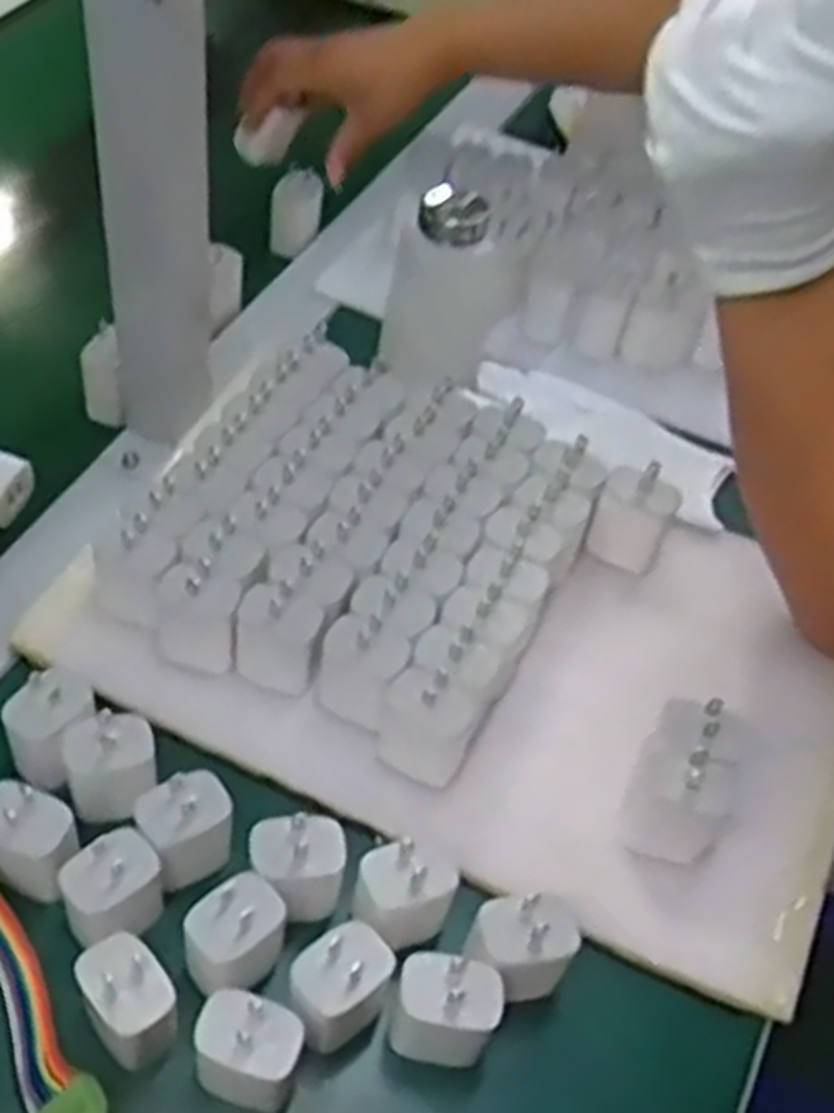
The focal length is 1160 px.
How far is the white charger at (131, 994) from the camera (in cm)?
47.9
